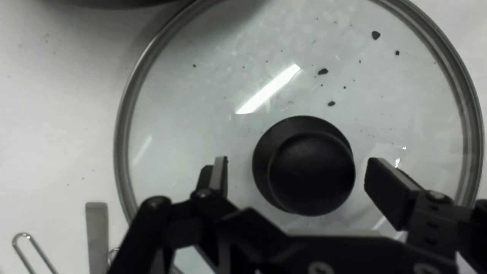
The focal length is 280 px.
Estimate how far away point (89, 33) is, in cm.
19.9
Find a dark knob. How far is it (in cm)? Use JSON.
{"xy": [303, 166], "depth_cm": 16.1}
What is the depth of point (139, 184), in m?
0.211
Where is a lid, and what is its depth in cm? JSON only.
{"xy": [252, 63], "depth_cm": 20.0}
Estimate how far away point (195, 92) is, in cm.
20.3
